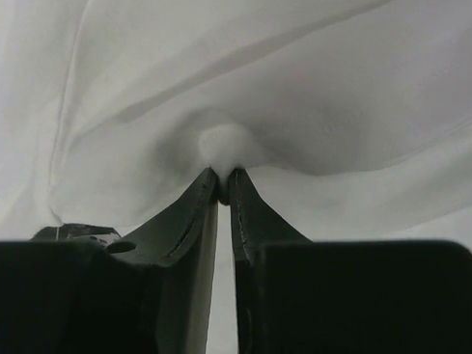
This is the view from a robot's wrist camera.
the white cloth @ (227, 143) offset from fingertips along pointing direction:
0.014 meters
